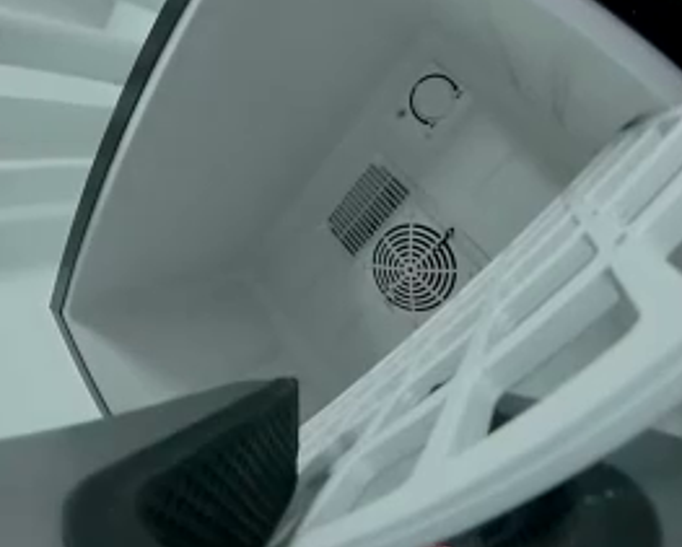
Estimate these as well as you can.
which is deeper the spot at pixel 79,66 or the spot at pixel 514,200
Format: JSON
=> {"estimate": "spot at pixel 79,66"}
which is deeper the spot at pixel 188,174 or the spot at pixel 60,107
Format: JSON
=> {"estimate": "spot at pixel 60,107"}
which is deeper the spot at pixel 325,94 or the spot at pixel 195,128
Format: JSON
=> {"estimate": "spot at pixel 325,94"}
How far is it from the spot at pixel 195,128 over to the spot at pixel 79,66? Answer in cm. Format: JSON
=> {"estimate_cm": 91.1}
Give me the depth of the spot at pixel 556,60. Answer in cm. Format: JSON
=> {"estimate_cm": 13.2}
